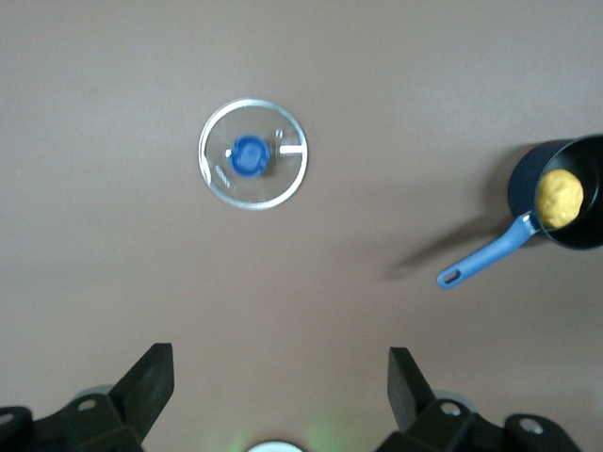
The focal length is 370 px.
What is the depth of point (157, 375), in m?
0.14
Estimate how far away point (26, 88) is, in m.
0.56
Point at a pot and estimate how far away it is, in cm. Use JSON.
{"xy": [524, 185], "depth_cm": 55.9}
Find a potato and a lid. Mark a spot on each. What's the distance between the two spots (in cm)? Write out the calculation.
Potato: pixel (559, 199), depth ≈ 55.5 cm
Lid: pixel (274, 179), depth ≈ 59.6 cm
Offset across the image ≈ 44.1 cm
Depth offset = 59.6 − 55.5 = 4.1 cm
Total distance = √(offset across the image² + depth offset²) = √(44.1² + 4.1²) = 44.3 cm
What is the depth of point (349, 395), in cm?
68.1
